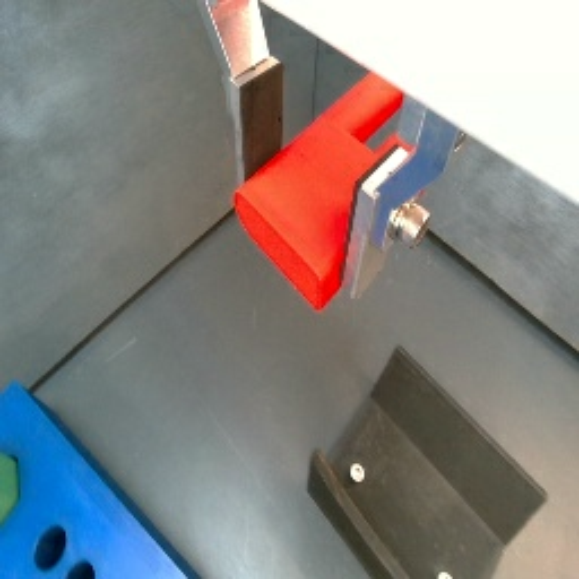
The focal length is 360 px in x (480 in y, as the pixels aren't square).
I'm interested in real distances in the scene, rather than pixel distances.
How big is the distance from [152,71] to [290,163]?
0.25 m

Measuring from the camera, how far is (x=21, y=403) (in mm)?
253

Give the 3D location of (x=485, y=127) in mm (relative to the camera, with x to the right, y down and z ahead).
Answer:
(38, -23, 67)

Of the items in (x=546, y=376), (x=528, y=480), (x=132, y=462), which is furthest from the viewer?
(x=546, y=376)

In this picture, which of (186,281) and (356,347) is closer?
(356,347)

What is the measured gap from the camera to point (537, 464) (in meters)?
0.27

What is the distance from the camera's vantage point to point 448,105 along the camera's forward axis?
2.75 inches

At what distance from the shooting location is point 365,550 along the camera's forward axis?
0.22 m

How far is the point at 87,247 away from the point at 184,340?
107 millimetres

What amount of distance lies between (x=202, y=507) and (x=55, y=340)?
172mm

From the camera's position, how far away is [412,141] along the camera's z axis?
0.11 m

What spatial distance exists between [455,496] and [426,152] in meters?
0.23

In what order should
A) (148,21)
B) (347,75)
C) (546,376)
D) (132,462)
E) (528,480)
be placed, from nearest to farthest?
(528,480), (132,462), (546,376), (148,21), (347,75)

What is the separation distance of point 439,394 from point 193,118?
0.969 feet

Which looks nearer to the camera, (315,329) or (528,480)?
(528,480)

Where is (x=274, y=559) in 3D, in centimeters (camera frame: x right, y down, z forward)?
(-0.6, 14.4, 25.1)

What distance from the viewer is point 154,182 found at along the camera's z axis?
1.123 ft

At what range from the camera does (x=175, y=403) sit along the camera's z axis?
0.30 meters

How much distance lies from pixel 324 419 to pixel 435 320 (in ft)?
0.42

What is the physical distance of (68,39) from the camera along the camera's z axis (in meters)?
0.30

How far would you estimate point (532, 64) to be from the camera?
5.8cm

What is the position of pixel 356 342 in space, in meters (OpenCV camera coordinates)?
(0.067, 0.035, 0.322)

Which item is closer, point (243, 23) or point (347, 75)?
point (243, 23)
